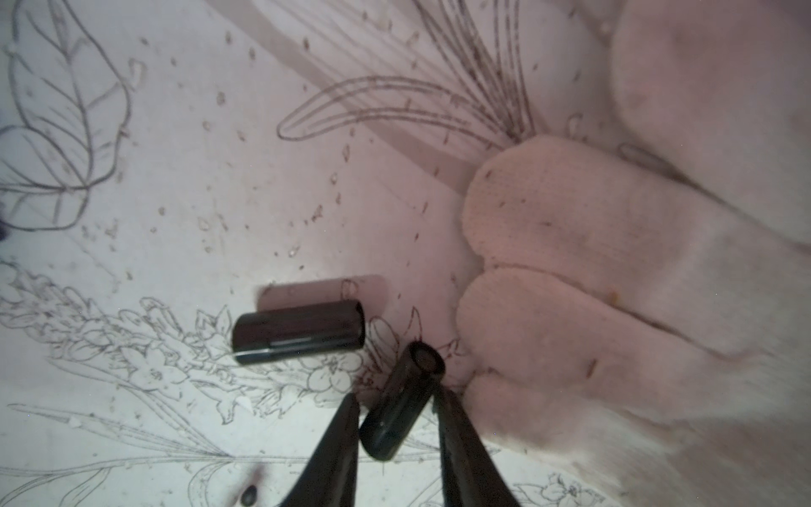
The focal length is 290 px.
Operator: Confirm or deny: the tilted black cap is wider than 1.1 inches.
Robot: Nope
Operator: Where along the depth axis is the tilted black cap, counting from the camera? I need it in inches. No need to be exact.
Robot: 3 inches
